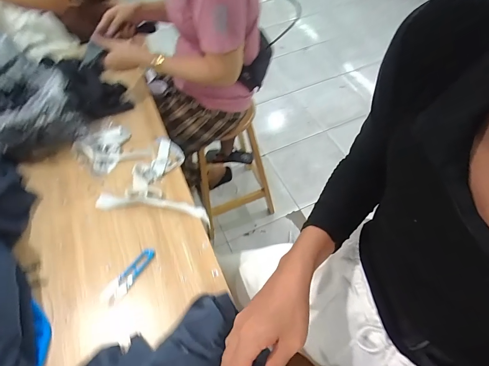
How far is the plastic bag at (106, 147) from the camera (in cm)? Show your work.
Endpoints: (87, 162), (129, 131)
Physical span ≈ 12.9 cm
Span in the image = √((129 − 87)² + (162 − 131)²) = 52 px
Focal length ≈ 300 px
Depth = focal length × physical span / span in the image = 300 × 12.9 / 52 = 74.4 cm
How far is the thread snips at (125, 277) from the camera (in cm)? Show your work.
Endpoints: (155, 250), (104, 301)
Physical span ≈ 13.7 cm
Span in the image = √((155 − 104)² + (301 − 250)²) = 72 px
Depth = focal length × physical span / span in the image = 300 × 13.7 / 72 = 57.1 cm
